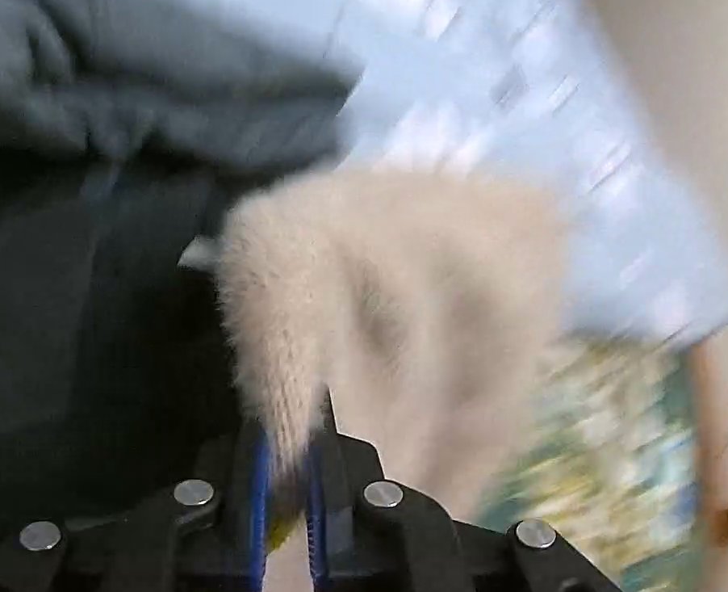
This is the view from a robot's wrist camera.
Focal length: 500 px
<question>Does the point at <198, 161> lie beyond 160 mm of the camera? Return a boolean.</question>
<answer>true</answer>
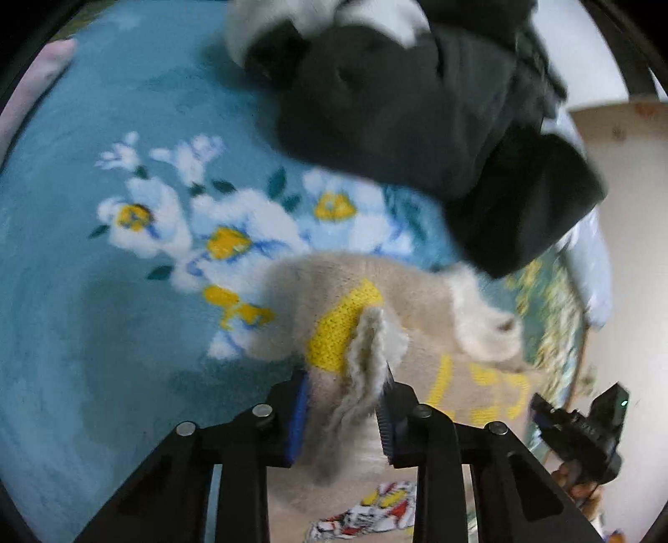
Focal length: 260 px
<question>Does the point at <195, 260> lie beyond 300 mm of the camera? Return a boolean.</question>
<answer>false</answer>
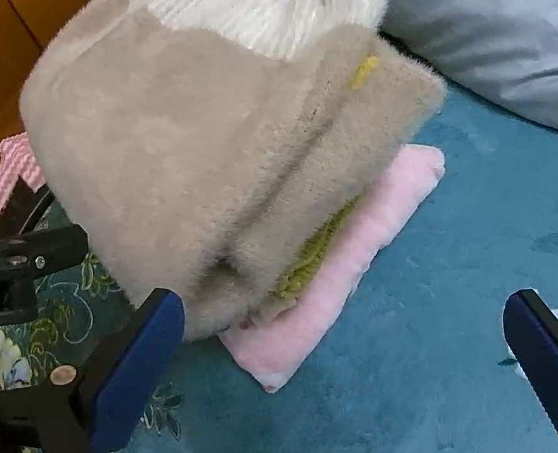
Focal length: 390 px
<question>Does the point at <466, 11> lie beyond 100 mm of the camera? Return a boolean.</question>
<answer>true</answer>
